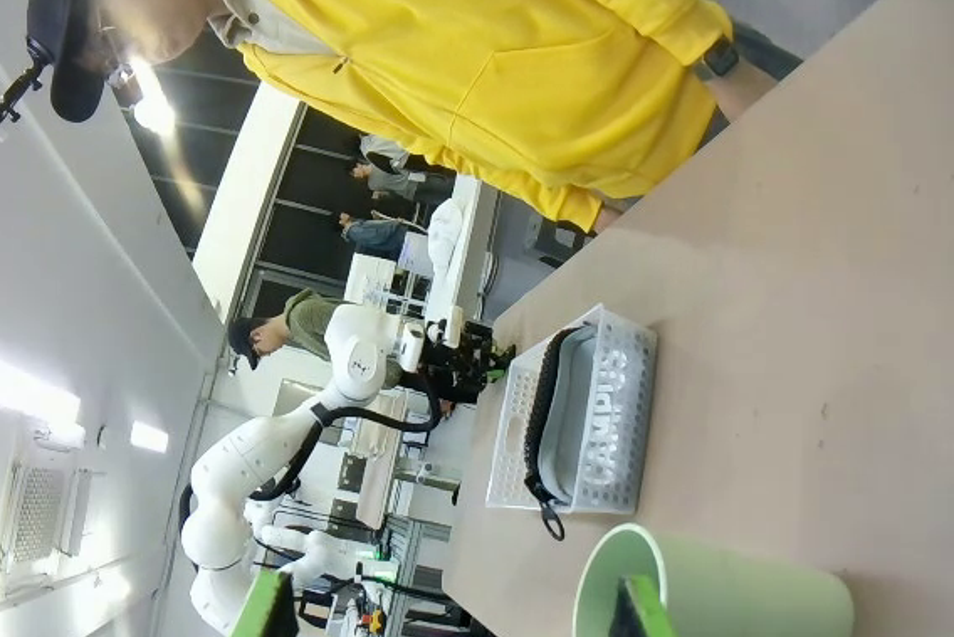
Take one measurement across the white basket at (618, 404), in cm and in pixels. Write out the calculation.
True span ≈ 20.9 cm
Opposite edges: (557, 514), (584, 314)
Span in the image = √((584 − 557)² + (514 − 314)²) = 202 px
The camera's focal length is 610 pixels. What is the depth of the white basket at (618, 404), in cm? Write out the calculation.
Depth = focal length × true span / span in the image = 610 × 20.9 / 202 = 63.1 cm
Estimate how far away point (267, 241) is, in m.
5.972
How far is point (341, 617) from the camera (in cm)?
305.0
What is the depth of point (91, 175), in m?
2.546
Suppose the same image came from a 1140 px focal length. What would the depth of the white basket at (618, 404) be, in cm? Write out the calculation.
Depth = focal length × true span / span in the image = 1140 × 20.9 / 202 = 118.0 cm
